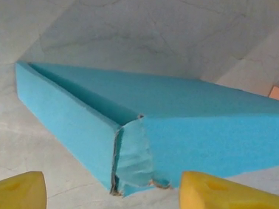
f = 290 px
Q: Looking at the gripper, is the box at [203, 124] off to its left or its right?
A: right
